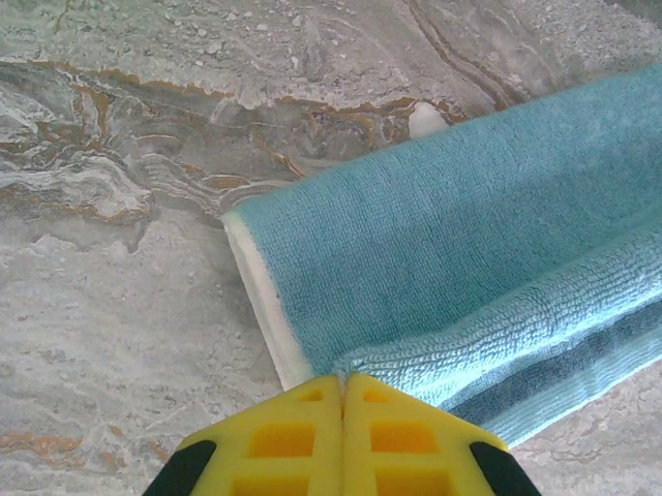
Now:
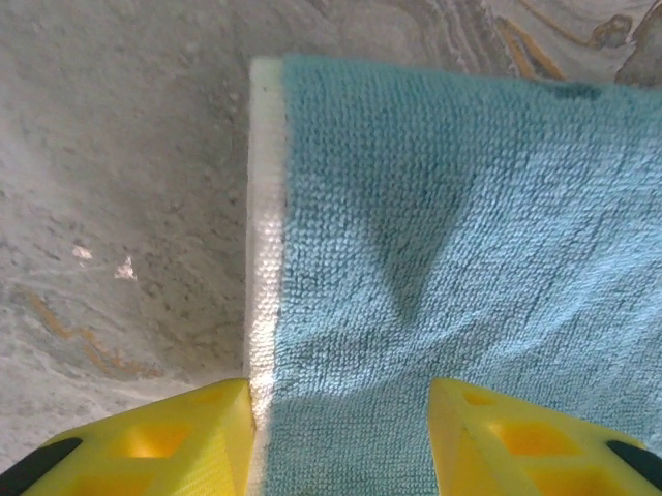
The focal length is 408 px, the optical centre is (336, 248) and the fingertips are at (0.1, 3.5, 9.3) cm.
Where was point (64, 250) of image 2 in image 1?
[161, 406]
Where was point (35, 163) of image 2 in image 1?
[137, 362]
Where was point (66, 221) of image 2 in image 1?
[158, 387]
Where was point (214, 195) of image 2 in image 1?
[228, 338]
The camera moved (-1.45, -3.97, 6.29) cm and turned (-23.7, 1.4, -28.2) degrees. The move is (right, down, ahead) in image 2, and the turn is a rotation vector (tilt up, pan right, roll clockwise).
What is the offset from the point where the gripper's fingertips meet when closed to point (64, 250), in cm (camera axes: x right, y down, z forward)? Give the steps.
Same point in image 1: (161, 406)
Lens distortion: small
With the camera's turn undone = (161, 406) rotated by (23.7, -1.4, 28.2) degrees = (141, 137)
Shift in y = 137 - 250 = -113 px
Pixels from centre = 137 - 248 = -111 px
Depth = (focal length × move down - pixels from centre × move ahead) / shift = (408 × (-3.97) - (-111) × 6.29) / (-113) = (-1619.76 - (-698.19)) / (-113) = -921.57 / (-113) = 8.2 cm
Right of the camera = (x - centre x) × depth / focal length = (64 - 336) × 8.2 / 408 = -5.5 cm
Down from the camera = (y - centre y) × depth / focal length = (250 - 248) × 8.2 / 408 = 0.0 cm
Offset = (right, down, depth) - fingertips = (-5.5, 0.0, 8.2) - (0.1, 3.5, 9.3) = (-5.6, -3.5, -1.1) cm
If I closed now, would that point be between the fingertips? no
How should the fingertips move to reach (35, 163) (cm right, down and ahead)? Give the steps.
Same point in image 1: (137, 362)
Lens distortion: small
With the camera's turn undone = (137, 362) rotated by (23.7, -1.4, 28.2) degrees = (131, 83)
Shift in x = 131 - 35 = 96 px
Pixels from centre = 131 - 336 = -205 px
Depth = (focal length × move right - pixels from centre × move ahead) / shift = (408 × (-1.45) - (-205) × 6.29) / 96 = (-591.6 - (-1289.45)) / 96 = 697.85 / 96 = 7.3 cm
Right of the camera = (x - centre x) × depth / focal length = (35 - 336) × 7.3 / 408 = -5.4 cm
Down from the camera = (y - centre y) × depth / focal length = (163 - 248) × 7.3 / 408 = -1.5 cm
Offset = (right, down, depth) - fingertips = (-5.4, -1.5, 7.3) - (0.1, 3.5, 9.3) = (-5.5, -5.0, -2.0) cm
If I closed now, would that point be between the fingertips? no
